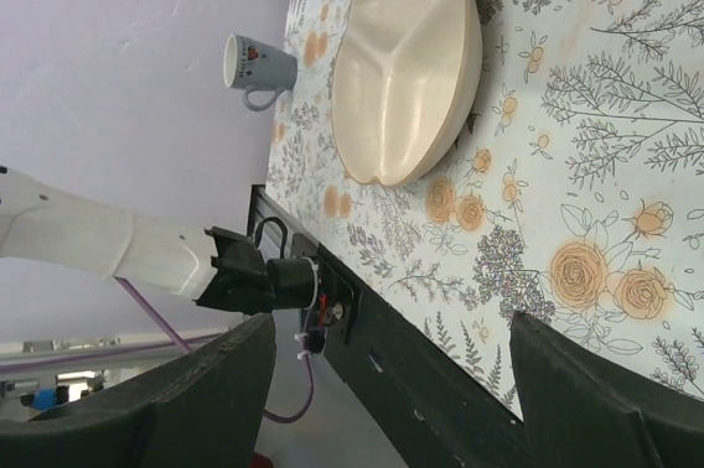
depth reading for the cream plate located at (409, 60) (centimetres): 38.7
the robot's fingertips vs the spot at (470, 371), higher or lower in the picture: higher
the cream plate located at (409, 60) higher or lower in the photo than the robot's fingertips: higher
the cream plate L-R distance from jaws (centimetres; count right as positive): 1.0
